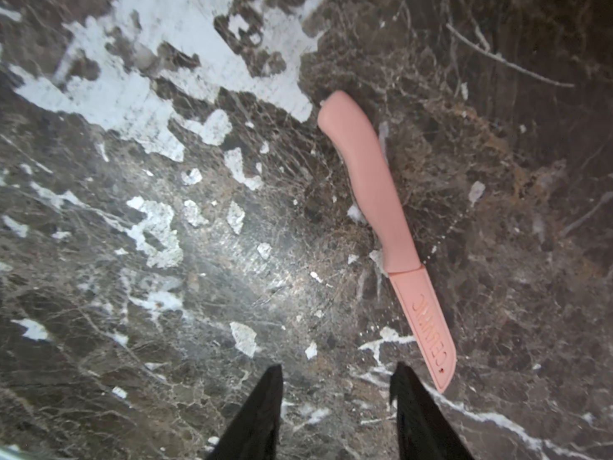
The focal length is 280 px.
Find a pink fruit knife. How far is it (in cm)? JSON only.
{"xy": [344, 123], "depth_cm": 12.2}
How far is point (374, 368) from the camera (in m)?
0.17
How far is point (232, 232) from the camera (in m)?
0.14
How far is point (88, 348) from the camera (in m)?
0.16
